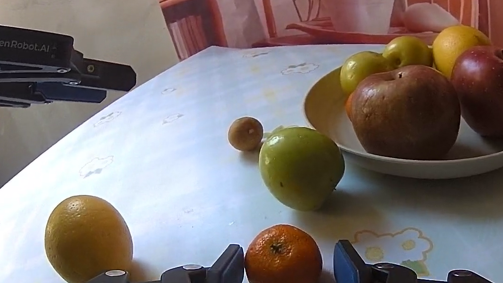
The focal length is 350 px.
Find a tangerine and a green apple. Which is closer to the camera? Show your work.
Tangerine: at (282, 259), depth ≈ 12.6 cm
Green apple: at (300, 165), depth ≈ 18.2 cm
Depths: 12.6 < 18.2
Closer to the camera: tangerine
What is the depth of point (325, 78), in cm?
30.0
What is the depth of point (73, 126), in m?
0.98
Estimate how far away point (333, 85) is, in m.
0.30
